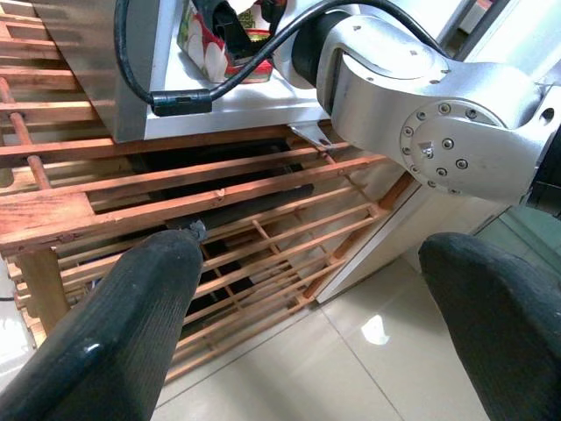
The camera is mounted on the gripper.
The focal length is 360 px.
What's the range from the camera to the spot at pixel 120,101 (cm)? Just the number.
24.0

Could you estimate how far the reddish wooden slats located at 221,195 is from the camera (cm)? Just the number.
28.8

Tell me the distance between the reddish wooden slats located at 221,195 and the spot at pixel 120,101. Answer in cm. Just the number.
9.9

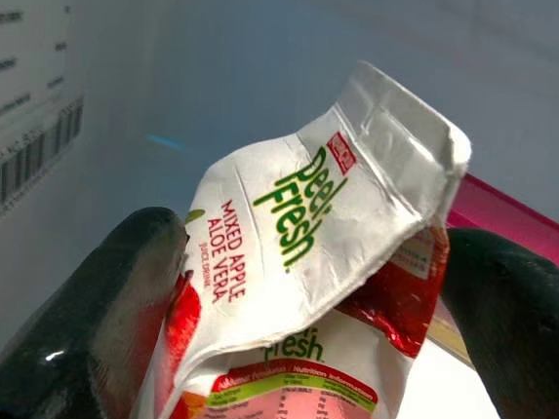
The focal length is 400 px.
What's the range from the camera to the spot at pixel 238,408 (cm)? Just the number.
8.1

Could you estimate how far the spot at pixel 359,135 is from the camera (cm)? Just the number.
8.8

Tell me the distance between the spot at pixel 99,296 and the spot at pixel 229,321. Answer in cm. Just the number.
2.6

